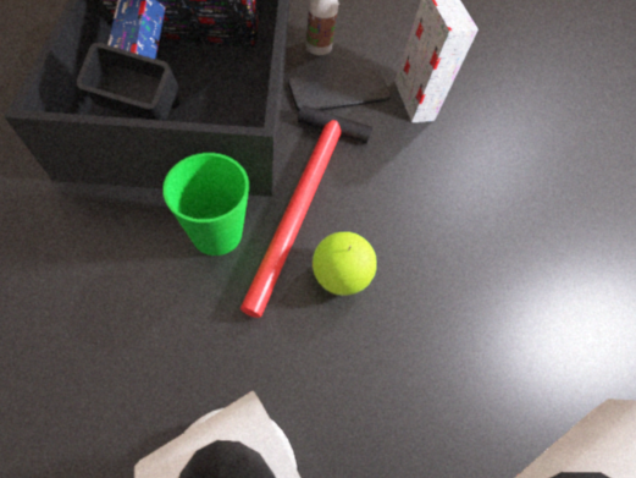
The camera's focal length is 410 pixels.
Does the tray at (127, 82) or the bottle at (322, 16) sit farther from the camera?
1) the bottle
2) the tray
1)
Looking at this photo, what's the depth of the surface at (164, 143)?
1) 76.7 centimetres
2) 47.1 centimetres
2)
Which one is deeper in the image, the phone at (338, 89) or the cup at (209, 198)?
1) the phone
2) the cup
1)
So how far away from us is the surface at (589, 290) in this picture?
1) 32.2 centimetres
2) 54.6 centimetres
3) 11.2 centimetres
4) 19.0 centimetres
2)
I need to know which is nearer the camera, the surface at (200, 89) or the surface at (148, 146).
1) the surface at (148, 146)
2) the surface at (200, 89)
1)
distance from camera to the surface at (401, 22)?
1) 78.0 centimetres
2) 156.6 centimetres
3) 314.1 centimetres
1)
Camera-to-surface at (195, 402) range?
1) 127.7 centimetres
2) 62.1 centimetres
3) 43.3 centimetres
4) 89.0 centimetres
3)
